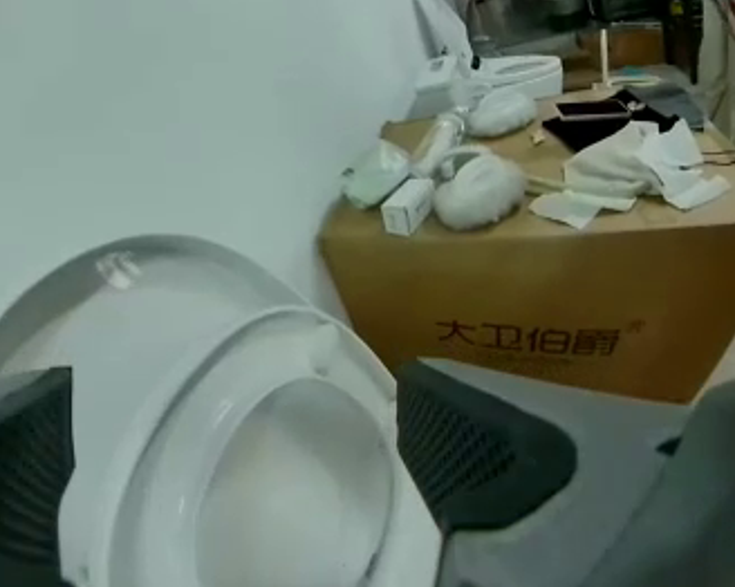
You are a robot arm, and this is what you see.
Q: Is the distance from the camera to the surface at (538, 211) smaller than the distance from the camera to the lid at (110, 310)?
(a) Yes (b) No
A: (b)
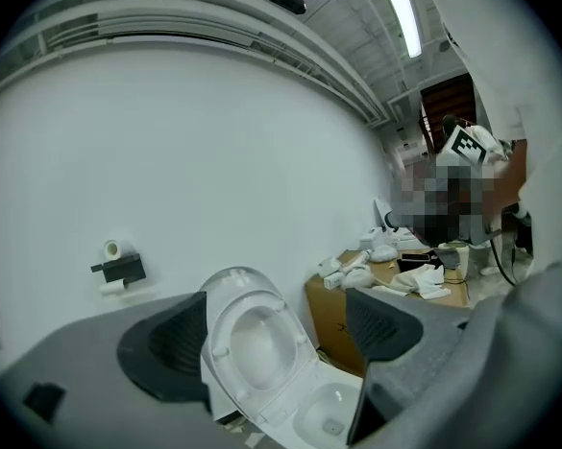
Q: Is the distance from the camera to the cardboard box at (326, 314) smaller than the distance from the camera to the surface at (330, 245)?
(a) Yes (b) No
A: (a)
